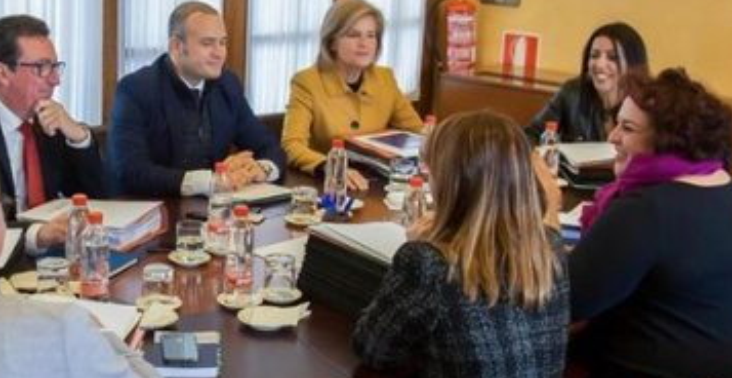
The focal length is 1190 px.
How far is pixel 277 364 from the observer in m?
2.05

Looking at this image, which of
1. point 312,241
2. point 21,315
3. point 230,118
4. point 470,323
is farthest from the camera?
point 230,118

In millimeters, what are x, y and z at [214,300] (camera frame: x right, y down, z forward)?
(-301, 221, 2337)

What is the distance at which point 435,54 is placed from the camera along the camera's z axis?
6036mm

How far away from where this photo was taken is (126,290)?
93.2 inches

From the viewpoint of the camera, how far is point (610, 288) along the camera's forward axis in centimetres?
234

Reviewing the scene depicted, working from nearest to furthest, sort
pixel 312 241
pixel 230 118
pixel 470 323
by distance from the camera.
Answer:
pixel 470 323 → pixel 312 241 → pixel 230 118

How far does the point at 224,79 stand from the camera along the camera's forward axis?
369 cm

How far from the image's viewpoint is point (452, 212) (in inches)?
80.0

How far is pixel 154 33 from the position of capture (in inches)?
181

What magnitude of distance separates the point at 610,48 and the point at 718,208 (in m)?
1.65

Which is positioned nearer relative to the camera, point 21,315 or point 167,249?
point 21,315

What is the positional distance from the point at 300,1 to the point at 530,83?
1094mm

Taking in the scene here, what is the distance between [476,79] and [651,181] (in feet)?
10.4

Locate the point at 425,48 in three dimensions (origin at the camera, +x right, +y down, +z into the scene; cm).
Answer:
(30, -71, 599)

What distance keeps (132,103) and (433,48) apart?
2843 mm

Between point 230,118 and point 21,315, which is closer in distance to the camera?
point 21,315

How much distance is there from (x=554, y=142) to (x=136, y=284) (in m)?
1.69

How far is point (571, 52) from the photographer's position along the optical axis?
18.6 ft

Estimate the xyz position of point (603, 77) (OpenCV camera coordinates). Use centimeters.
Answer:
(78, -37, 397)

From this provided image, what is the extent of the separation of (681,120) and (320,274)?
774mm

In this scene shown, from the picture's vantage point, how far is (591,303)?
2.35m

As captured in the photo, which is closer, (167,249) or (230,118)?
(167,249)
